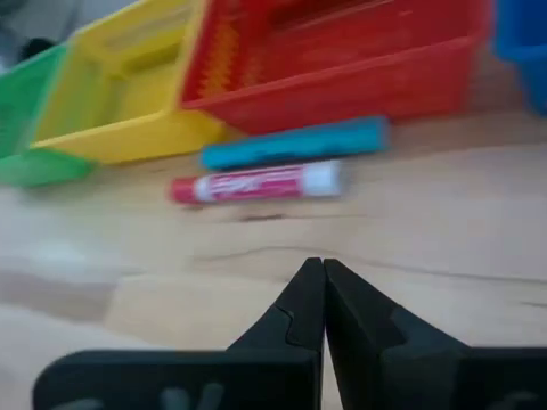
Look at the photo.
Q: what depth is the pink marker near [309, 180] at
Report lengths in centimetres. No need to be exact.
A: Roughly 19cm.
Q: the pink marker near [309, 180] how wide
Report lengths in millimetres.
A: 16mm
